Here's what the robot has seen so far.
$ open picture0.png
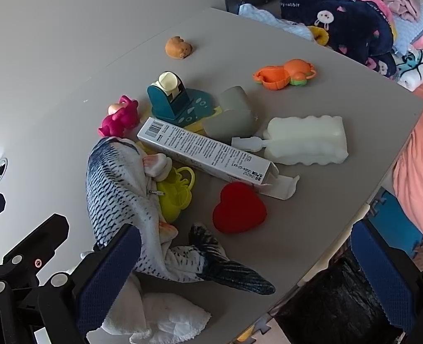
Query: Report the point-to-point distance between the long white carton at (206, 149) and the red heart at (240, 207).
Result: About 64 mm.
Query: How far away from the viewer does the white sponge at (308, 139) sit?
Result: About 231 mm.
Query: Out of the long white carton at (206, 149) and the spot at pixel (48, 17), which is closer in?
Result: The long white carton at (206, 149).
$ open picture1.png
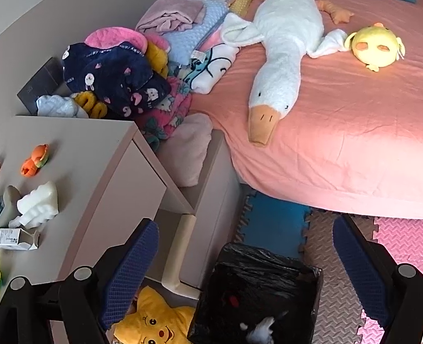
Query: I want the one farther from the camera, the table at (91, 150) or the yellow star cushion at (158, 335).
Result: The yellow star cushion.
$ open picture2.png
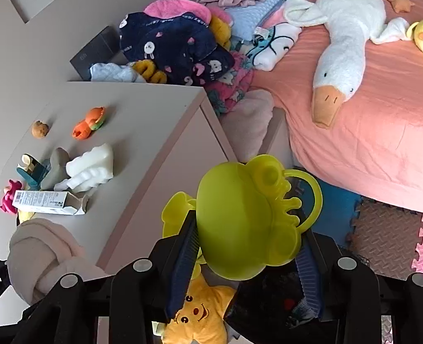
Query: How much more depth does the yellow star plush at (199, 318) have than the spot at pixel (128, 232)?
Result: About 489 mm.
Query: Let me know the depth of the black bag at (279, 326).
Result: About 727 mm.
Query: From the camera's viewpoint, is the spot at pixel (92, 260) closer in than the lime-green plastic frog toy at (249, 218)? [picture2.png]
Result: Nope.
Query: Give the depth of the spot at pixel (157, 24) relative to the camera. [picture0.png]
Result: About 467 mm.
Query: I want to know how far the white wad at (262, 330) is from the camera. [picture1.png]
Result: About 741 mm.
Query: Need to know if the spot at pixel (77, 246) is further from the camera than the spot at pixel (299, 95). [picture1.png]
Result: Nope.
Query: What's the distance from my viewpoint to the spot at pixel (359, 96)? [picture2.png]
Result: About 582 mm.
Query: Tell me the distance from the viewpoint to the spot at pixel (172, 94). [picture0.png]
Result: About 301 mm.
